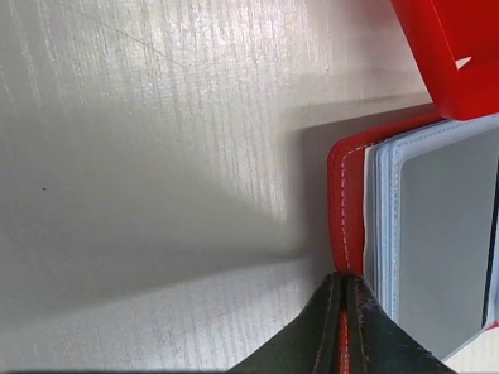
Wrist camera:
the red plastic bin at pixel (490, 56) left-right relation to gripper	Right.
the red plastic bin depth along approach from the gripper tips	17 mm.
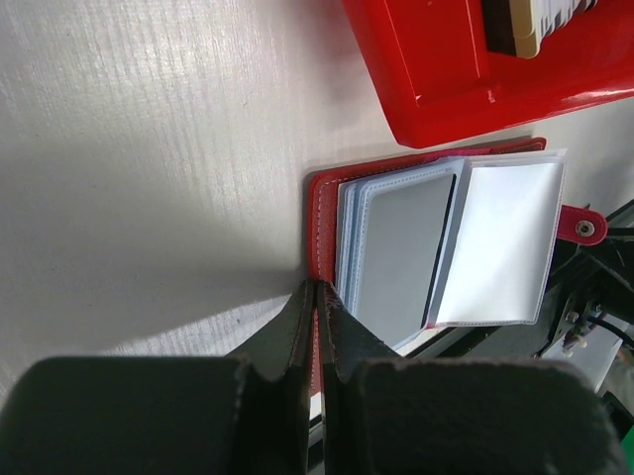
the red plastic bin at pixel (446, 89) left-right relation to gripper	Right.
the red plastic bin depth along approach from the gripper tips	12 mm.
